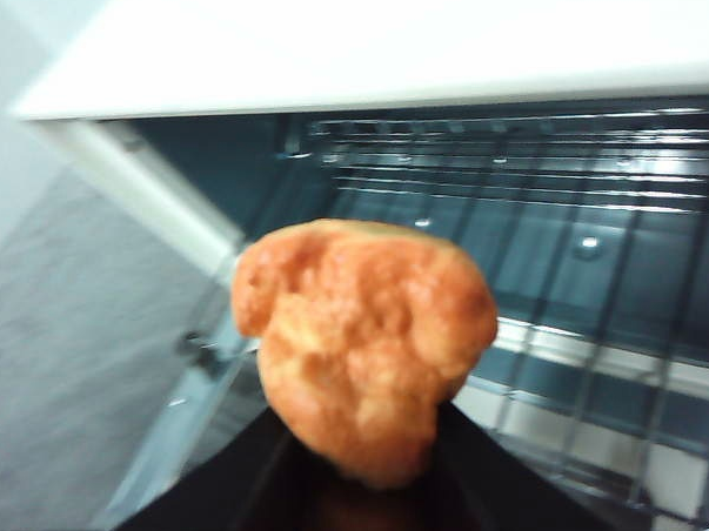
The distance from the camera to the surface at (700, 19) is 3 inches.
In camera coordinates, the surface at (7, 182) has a depth of 29 inches.
In camera coordinates, the surface at (702, 365) has a depth of 8 inches.
Looking through the camera, the surface at (252, 424) is about 4 inches away.
Ranking the surface at (628, 384) and the surface at (493, 290) by depth, the farther comes out as the surface at (493, 290).
Seen from the camera, the surface at (582, 320) lies at a depth of 10 inches.
